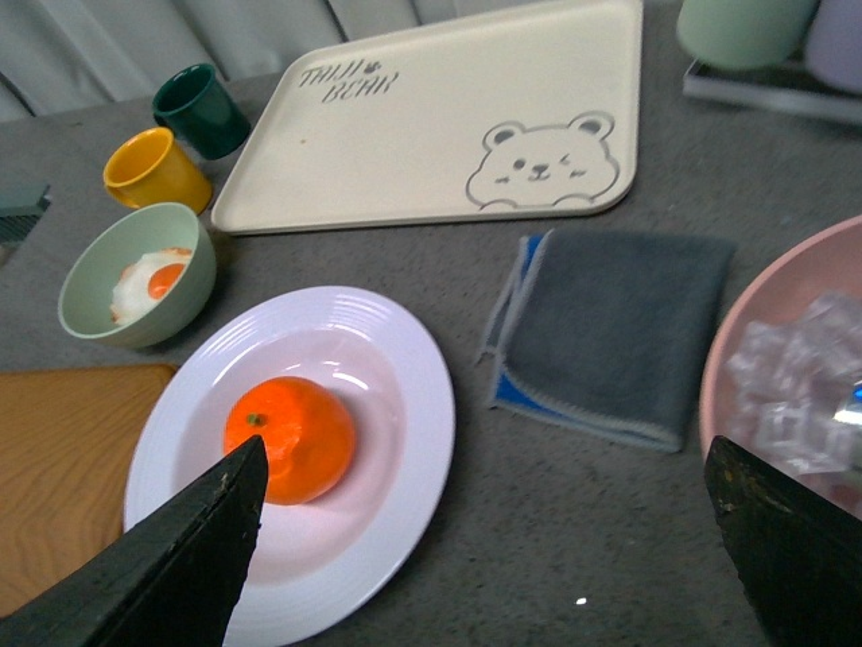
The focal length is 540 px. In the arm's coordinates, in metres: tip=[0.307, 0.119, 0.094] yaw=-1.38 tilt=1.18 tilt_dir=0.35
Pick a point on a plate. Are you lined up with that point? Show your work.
Plate: at (327, 551)
Where the gripper would land if it went straight down: (600, 611)
Gap right in the picture ≈ -0.138 m
Gap up in the picture ≈ 0.033 m
Picture right, in the arm's axes = (cos(yaw), sin(yaw)) = (cos(-1.38), sin(-1.38)) = (0.190, -0.982)
Picture up, in the arm's axes = (-sin(yaw), cos(yaw)) = (0.982, 0.190)
Move = gap right × picture right + gap up × picture up = -0.138 × (0.190, -0.982) + 0.033 × (0.982, 0.190) = (0.006, 0.142) m
New position = tip + move = (0.307, 0.119) + (0.006, 0.142) = (0.313, 0.261) m
Distance to move = √(0.006² + 0.142²) = 0.142 m
Lined up (within 0.02 m)? 0.142 ≥ 0.02, so no
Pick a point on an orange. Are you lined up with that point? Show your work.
Orange: at (303, 423)
Where the gripper would land if it went straight down: (600, 611)
Gap right in the picture ≈ -0.136 m
Gap up in the picture ≈ 0.090 m
Picture right, in the arm's axes = (cos(yaw), sin(yaw)) = (cos(-1.38), sin(-1.38)) = (0.190, -0.982)
Picture up, in the arm's axes = (-sin(yaw), cos(yaw)) = (0.982, 0.190)
Move = gap right × picture right + gap up × picture up = -0.136 × (0.190, -0.982) + 0.090 × (0.982, 0.190) = (0.063, 0.151) m
New position = tip + move = (0.307, 0.119) + (0.063, 0.151) = (0.370, 0.270) m
Distance to move = √(0.063² + 0.151²) = 0.164 m
Lined up (within 0.02 m)? 0.164 ≥ 0.02, so no
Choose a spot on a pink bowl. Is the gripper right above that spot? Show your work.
Pink bowl: at (824, 263)
Where the gripper would land if it went straight down: (600, 611)
Gap right in the picture ≈ 0.119 m
Gap up in the picture ≈ 0.111 m
Picture right, in the arm's axes = (cos(yaw), sin(yaw)) = (cos(-1.38), sin(-1.38)) = (0.190, -0.982)
Picture up, in the arm's axes = (-sin(yaw), cos(yaw)) = (0.982, 0.190)
Move = gap right × picture right + gap up × picture up = 0.119 × (0.190, -0.982) + 0.111 × (0.982, 0.190) = (0.132, -0.096) m
New position = tip + move = (0.307, 0.119) + (0.132, -0.096) = (0.439, 0.023) m
Distance to move = √(0.132² + (-0.096)²) = 0.163 m
Lined up (within 0.02 m)? 0.163 ≥ 0.02, so no
